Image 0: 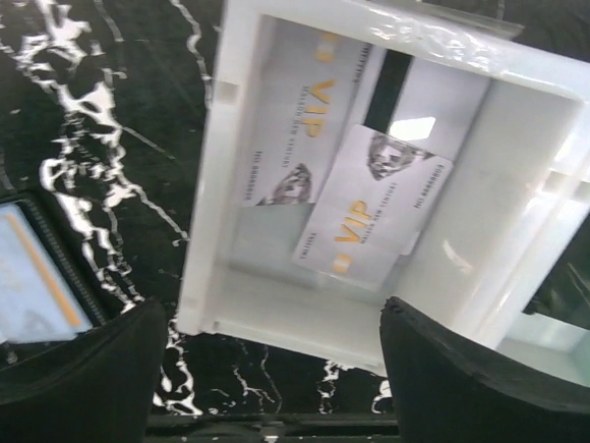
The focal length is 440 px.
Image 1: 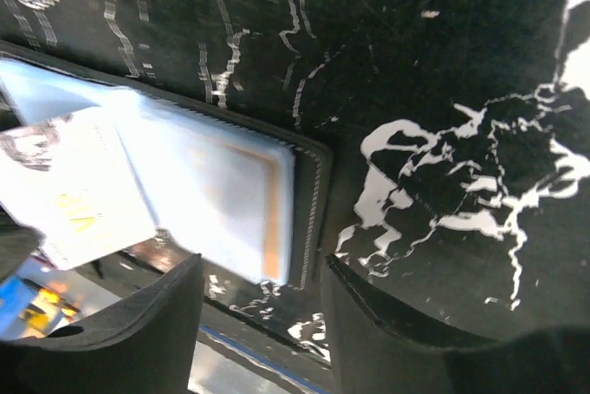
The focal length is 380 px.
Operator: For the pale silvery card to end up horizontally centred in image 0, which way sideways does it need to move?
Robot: Left.
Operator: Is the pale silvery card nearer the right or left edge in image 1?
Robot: Left.
